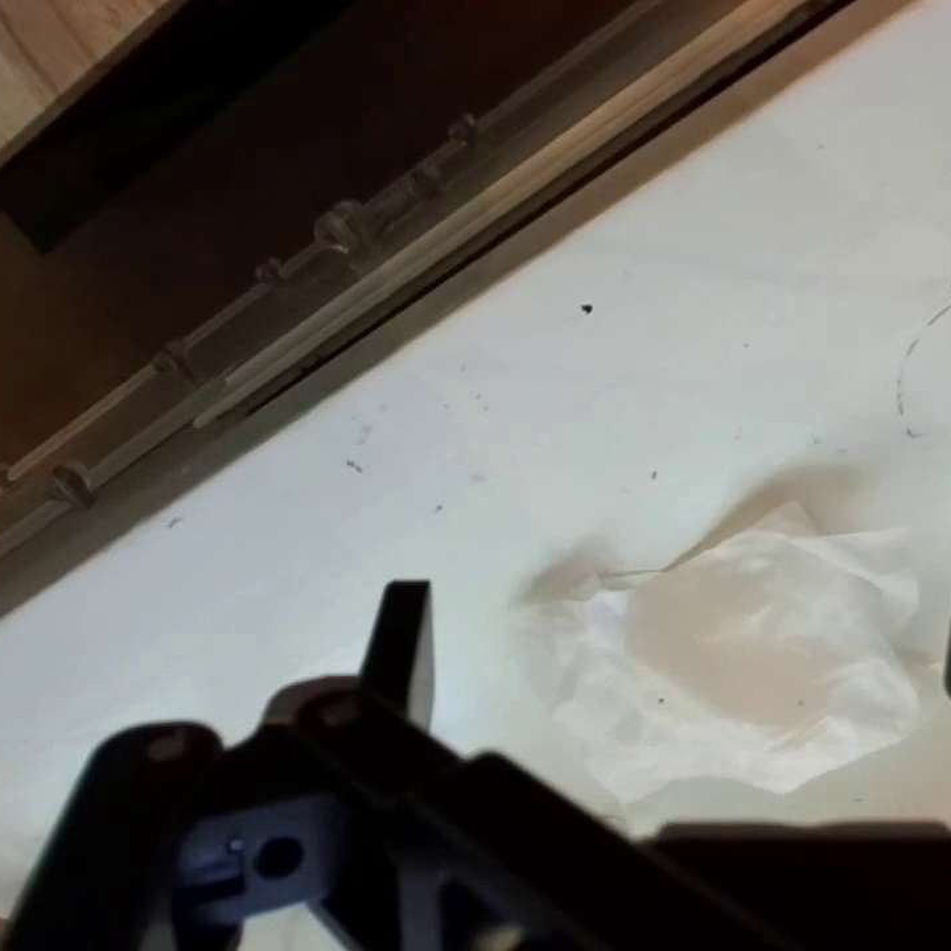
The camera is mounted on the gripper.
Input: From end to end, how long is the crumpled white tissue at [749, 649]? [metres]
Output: 0.152 metres end to end.
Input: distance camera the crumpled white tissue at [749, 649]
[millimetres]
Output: 387 millimetres.
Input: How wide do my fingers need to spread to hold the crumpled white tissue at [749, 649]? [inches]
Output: 3.9 inches or so.
